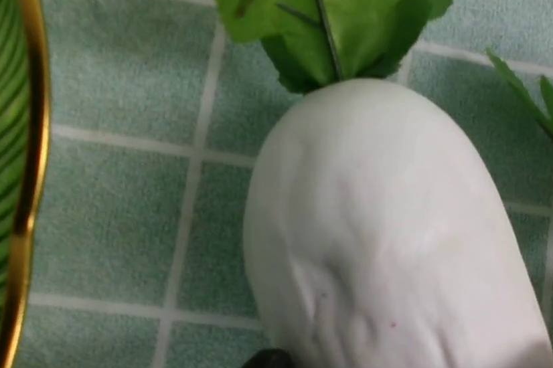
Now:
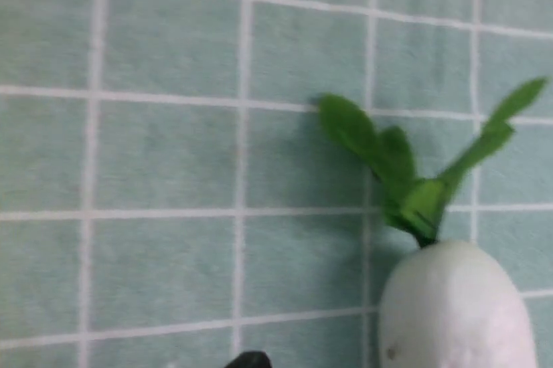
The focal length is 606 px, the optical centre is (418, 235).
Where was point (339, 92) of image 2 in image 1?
[534, 42]
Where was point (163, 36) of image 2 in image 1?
out of view
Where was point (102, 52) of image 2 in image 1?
out of view
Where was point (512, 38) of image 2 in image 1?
out of view
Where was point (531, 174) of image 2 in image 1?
out of view
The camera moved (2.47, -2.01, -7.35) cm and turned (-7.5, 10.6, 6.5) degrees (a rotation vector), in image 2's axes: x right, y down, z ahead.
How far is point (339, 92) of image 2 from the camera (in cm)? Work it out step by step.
Match in image 1: (534, 42)
Lens distortion: small
Without the rotation = (534, 42) rotated by (7.5, -10.6, -6.5) degrees = (396, -52)
Parallax in y = -52 - 92 = -144 px
Pixels from centre = -52 - 235 = -287 px
Depth = (focal length * move down - pixels from centre * move ahead) / parallax = (606 * (-2.01) - (-287) * (-7.35)) / (-144) = (-1218.06 - 2109.45) / (-144) = -3327.51 / (-144) = 23.1 cm
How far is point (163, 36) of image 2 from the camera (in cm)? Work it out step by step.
Match in image 1: out of view, so can't triangulate
Depth ~ 21.1 cm
